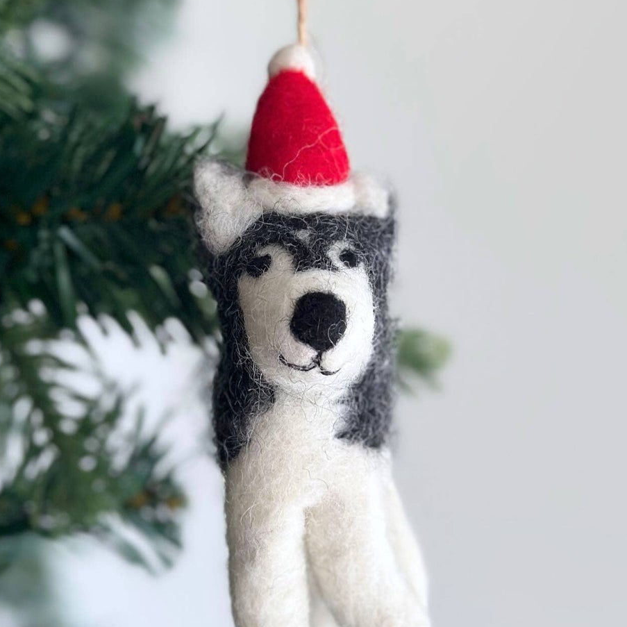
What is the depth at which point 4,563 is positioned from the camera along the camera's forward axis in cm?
44

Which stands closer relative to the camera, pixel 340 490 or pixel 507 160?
pixel 340 490

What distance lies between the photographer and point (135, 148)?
0.33 metres

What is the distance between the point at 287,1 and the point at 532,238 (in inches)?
10.9

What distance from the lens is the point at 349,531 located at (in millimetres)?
288

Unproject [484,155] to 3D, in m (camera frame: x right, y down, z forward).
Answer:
(0.12, -0.11, 0.73)

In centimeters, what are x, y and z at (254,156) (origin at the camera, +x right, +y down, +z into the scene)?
(-2, -4, 30)

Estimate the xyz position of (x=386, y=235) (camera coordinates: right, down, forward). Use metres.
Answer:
(0.02, -0.02, 0.30)

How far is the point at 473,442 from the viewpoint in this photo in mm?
757

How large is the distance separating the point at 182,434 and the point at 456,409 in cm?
24

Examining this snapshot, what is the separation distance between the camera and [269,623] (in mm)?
284

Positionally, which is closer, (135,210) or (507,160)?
(135,210)

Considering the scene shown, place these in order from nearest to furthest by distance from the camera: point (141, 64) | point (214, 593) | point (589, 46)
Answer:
point (141, 64), point (589, 46), point (214, 593)

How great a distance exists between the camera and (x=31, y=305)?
438 millimetres

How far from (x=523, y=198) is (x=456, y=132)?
7cm

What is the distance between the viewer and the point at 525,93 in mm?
708

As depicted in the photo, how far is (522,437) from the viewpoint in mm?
736

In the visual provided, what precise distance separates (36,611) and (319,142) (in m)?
0.50

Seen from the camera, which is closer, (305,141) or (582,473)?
(305,141)

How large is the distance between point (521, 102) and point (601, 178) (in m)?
0.08

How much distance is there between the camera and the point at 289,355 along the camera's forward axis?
0.89 ft

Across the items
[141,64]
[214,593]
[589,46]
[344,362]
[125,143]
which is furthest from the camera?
[214,593]

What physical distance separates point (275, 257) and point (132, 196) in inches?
3.2
